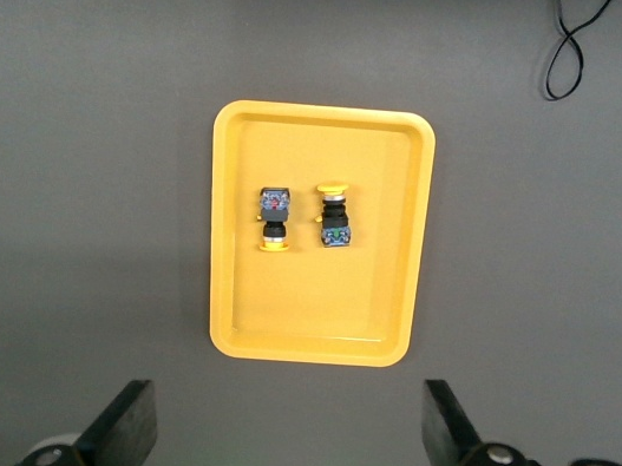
What distance separates the surface at x=442, y=45 from the camera, in inches? It's about 21.7 inches away.
Is it the case that the surface at x=214, y=438 is closer to the camera than the surface at x=151, y=158? Return a boolean. False
How far does the camera sit from the surface at x=458, y=288, in inches? 24.4 inches from the camera.
